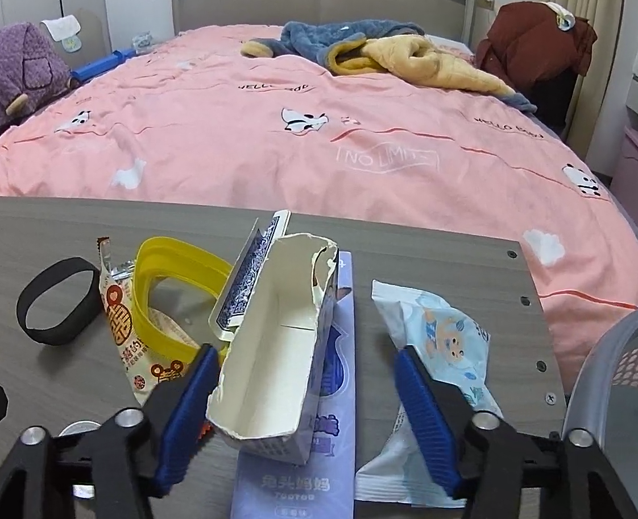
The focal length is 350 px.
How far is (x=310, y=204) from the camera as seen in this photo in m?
0.401

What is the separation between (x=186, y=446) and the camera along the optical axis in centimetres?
7.4

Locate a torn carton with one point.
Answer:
(273, 336)

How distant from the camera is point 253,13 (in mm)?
1695

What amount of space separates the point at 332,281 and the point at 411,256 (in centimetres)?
11.4

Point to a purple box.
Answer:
(301, 501)

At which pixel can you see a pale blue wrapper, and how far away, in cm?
(432, 336), 14.8 cm

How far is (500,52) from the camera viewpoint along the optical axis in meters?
1.160

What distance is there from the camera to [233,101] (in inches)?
24.67

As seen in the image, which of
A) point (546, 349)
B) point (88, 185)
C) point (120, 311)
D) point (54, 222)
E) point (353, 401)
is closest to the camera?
point (353, 401)

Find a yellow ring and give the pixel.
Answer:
[172, 291]

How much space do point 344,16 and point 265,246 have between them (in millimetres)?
2070

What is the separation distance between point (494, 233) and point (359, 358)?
0.893 ft

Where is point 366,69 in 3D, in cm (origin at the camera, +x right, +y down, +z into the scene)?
(13.8, -53.8, 88.0)

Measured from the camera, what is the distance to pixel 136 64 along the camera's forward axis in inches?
43.36

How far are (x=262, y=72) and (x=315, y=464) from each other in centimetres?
92.8

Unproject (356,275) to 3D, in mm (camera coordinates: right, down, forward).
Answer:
(24, 10, 220)

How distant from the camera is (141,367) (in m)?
0.144

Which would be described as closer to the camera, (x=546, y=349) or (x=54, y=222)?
(x=546, y=349)

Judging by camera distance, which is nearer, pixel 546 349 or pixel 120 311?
pixel 120 311

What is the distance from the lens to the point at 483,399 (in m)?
0.133
